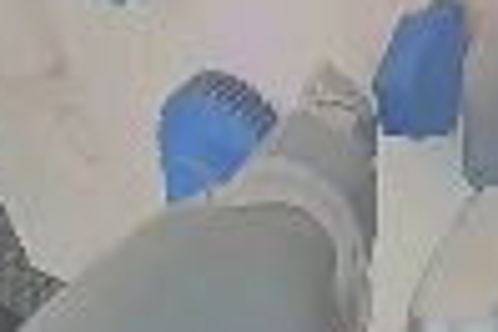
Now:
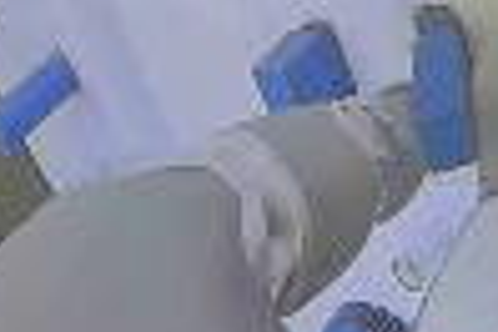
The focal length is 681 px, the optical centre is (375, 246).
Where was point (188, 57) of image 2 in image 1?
out of view
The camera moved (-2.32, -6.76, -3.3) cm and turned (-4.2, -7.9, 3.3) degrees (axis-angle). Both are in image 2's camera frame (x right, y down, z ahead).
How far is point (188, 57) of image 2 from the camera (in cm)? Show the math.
Same point in image 1: out of view, so can't triangulate
Depth by eye ≈ 20.7 cm
